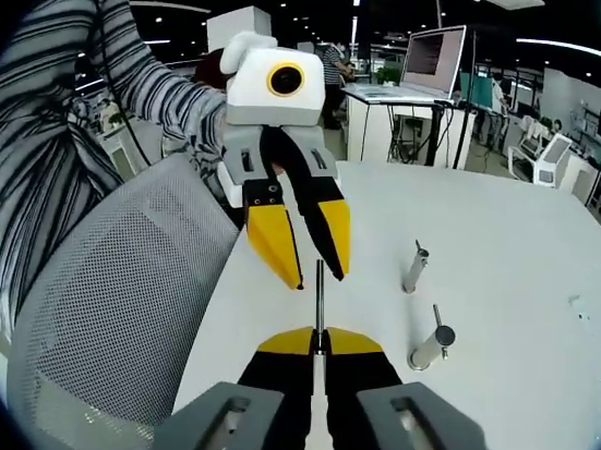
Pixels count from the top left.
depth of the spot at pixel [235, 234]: 0.357 m
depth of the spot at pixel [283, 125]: 0.177 m
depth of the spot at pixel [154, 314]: 0.212 m
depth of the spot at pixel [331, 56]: 2.855 m
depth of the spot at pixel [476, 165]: 2.195 m
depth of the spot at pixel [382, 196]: 0.416 m
